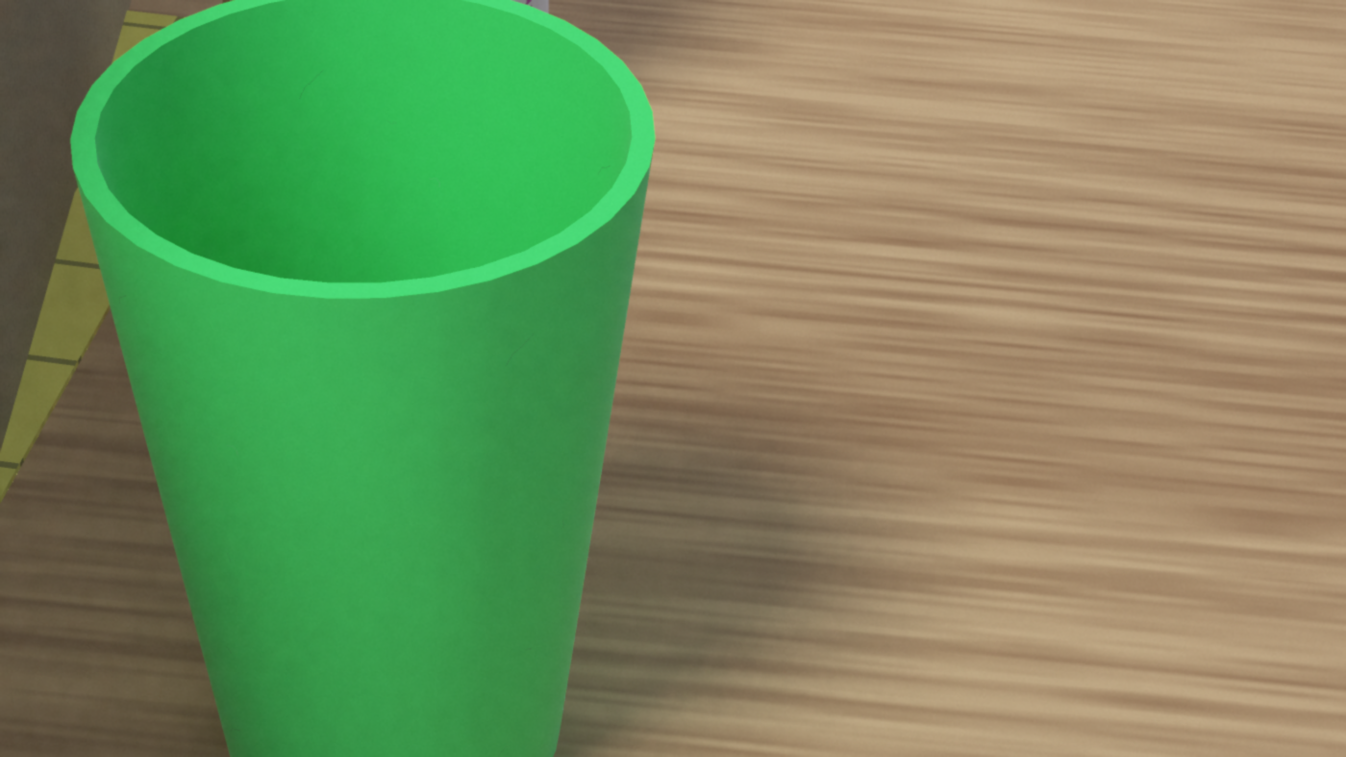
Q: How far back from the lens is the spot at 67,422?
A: It's roughly 432 mm from the lens.
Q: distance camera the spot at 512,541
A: It's about 320 mm away.
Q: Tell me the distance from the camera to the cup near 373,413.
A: That's 294 mm.
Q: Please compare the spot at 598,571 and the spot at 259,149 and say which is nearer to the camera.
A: That would be the spot at 259,149.
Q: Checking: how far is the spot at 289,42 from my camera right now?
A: That's 337 mm.
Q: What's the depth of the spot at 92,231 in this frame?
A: About 301 mm.
